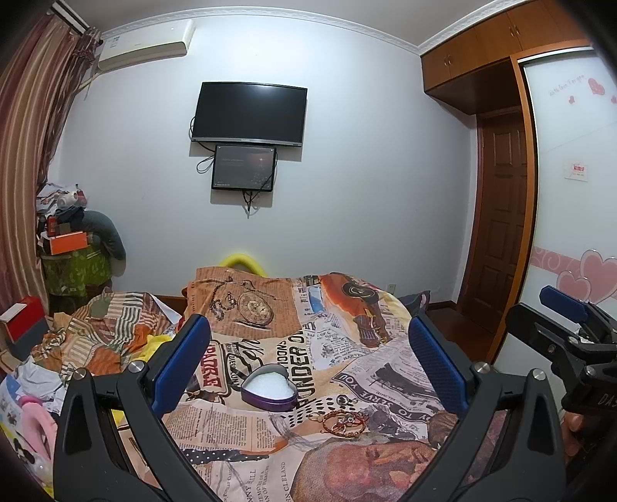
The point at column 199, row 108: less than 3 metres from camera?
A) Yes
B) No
A
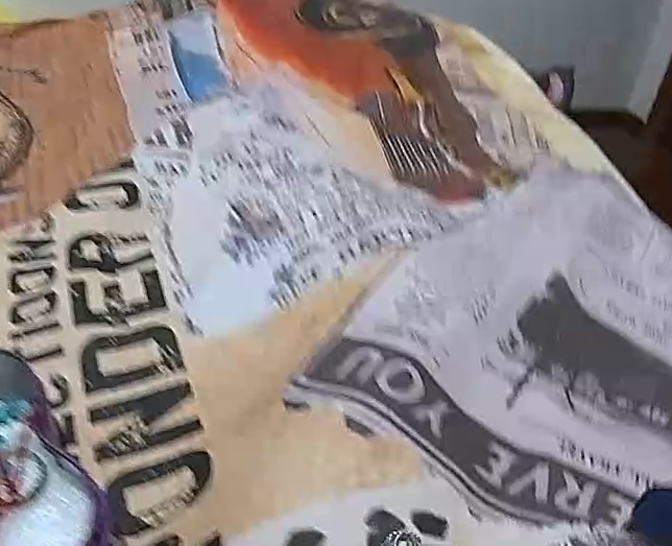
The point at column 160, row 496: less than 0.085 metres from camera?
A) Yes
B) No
B
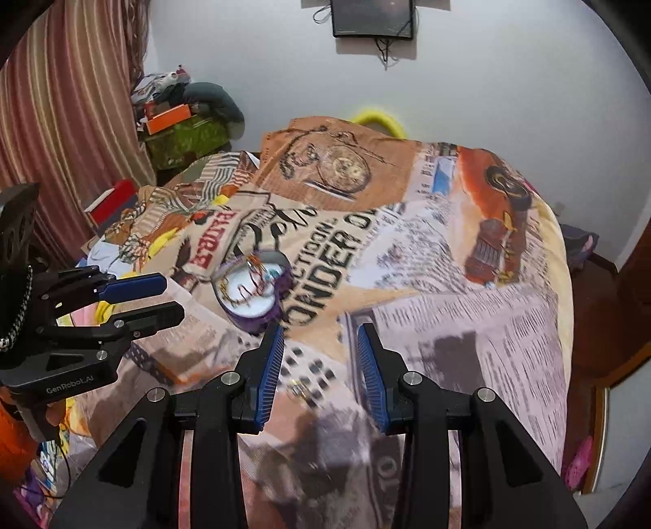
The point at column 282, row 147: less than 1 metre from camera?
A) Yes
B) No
A
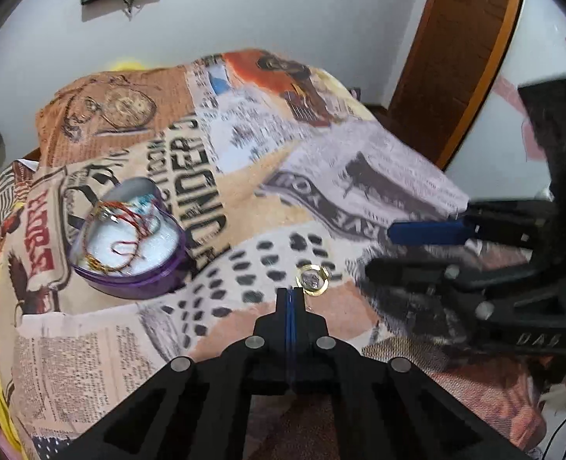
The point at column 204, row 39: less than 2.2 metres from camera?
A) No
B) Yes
B
